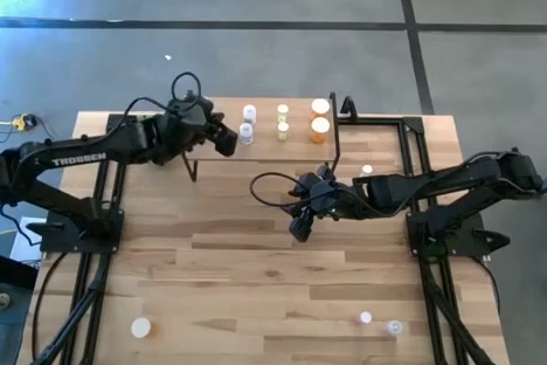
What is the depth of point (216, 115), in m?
0.901
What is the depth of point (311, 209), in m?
0.817
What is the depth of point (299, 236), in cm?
79.3
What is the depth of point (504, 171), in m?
0.700
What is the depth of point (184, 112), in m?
0.714
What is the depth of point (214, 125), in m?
0.836
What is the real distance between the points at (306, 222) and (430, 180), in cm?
25.8
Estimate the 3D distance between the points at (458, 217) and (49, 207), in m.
0.903
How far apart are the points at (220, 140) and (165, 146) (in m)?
0.145
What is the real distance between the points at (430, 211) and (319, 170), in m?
0.309
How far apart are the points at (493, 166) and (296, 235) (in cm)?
39.0
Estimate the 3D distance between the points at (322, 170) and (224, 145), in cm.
22.7
